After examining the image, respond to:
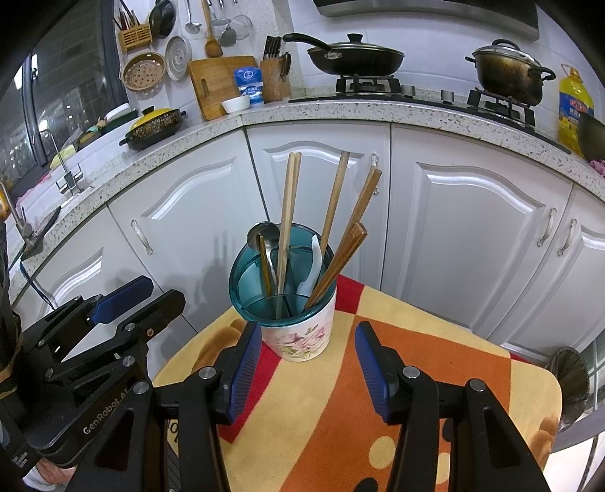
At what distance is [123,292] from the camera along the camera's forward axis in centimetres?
13.3

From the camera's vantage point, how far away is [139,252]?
485 millimetres

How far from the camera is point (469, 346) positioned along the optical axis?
10.28 inches

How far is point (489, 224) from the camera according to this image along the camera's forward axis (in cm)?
40.2

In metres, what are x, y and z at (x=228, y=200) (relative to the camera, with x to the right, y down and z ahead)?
(-0.240, -0.216, 0.684)

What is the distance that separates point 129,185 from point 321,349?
53.4 cm

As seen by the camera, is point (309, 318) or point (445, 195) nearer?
point (309, 318)

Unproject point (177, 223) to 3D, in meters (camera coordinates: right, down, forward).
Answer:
(-0.347, -0.122, 0.559)

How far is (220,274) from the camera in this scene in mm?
756

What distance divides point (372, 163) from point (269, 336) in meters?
0.44

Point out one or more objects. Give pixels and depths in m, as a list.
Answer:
- white floral utensil holder [303,333]: 0.232 m
- metal spoon [262,230]: 0.261 m
- white spoon [314,261]: 0.243 m

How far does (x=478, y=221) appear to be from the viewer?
0.42 meters

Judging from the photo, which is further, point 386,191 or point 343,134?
point 386,191

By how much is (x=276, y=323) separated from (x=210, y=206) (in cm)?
54.4

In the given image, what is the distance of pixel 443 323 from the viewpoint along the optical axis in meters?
0.30

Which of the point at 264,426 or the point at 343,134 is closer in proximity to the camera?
the point at 264,426

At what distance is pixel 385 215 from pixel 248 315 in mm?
478

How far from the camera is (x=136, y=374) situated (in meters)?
0.08
